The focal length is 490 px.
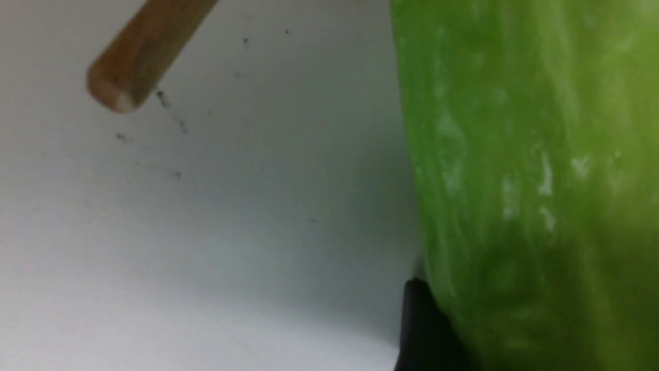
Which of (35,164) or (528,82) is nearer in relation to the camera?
(528,82)

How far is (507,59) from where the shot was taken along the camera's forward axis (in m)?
0.074

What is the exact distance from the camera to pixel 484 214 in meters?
0.079

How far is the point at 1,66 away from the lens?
96mm

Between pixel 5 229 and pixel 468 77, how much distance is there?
0.091 meters

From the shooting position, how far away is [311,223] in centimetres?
10.5

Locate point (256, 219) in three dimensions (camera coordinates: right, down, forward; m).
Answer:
(-0.015, 0.007, 0.104)

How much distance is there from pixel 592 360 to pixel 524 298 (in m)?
0.013

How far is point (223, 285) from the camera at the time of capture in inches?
4.09

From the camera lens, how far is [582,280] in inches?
2.92

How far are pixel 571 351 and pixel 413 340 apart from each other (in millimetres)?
25

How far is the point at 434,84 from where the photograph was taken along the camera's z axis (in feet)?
0.265

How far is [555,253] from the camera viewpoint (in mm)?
75

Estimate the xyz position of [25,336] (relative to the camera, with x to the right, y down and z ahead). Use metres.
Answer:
(-0.061, 0.030, 0.100)

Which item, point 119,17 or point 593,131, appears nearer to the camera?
point 593,131

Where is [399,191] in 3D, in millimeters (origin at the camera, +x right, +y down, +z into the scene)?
(15, 1, 106)

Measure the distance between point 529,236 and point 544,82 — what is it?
2.3 centimetres

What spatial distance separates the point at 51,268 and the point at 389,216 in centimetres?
6.9

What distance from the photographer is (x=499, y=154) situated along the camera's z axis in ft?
0.252

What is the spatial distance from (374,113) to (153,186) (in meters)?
0.048

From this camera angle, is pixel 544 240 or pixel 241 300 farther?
pixel 241 300
